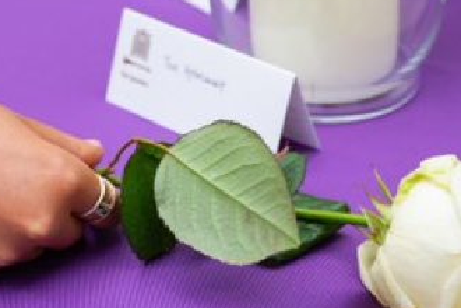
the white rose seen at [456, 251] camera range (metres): 0.818
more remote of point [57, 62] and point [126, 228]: point [57, 62]
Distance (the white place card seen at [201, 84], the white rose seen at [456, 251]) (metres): 0.188
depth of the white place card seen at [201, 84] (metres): 0.973
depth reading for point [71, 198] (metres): 0.884
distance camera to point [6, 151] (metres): 0.890
